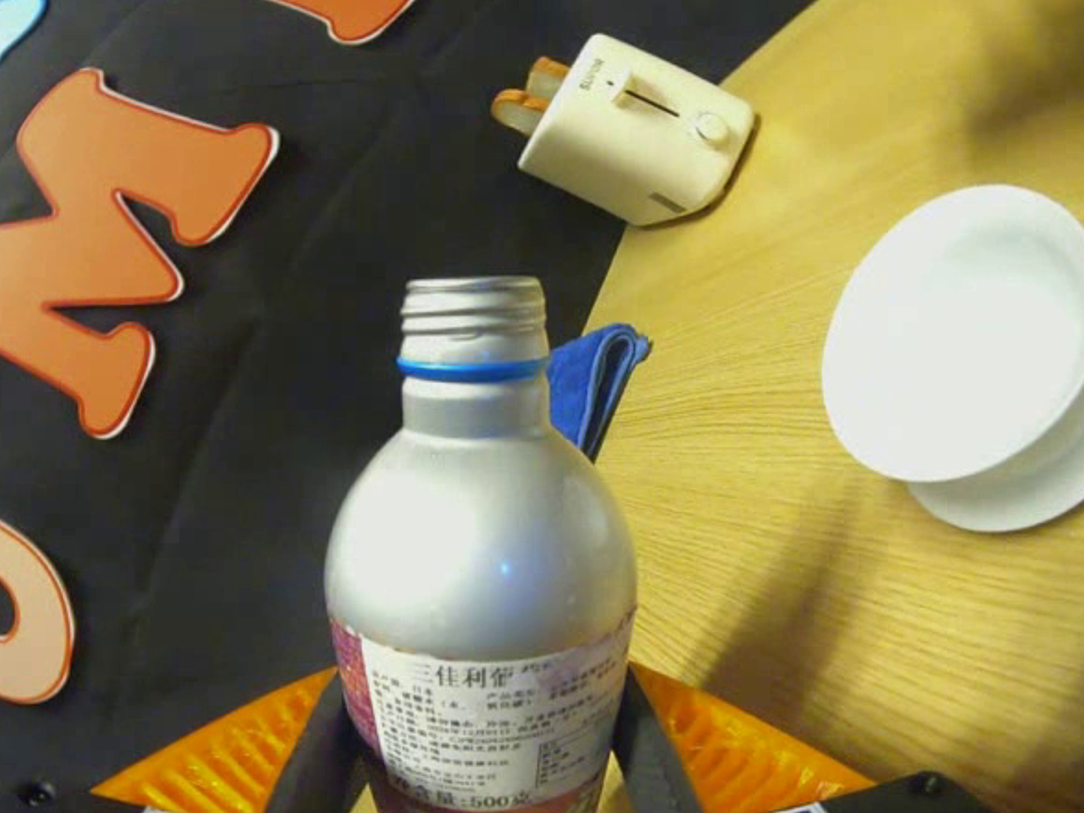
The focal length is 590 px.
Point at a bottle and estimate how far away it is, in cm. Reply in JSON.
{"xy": [479, 547], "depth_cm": 9.1}
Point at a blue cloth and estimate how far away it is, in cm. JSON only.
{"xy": [593, 363], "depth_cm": 44.0}
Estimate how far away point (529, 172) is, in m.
0.533
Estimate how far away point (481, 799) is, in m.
0.098
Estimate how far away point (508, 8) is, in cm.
44.1
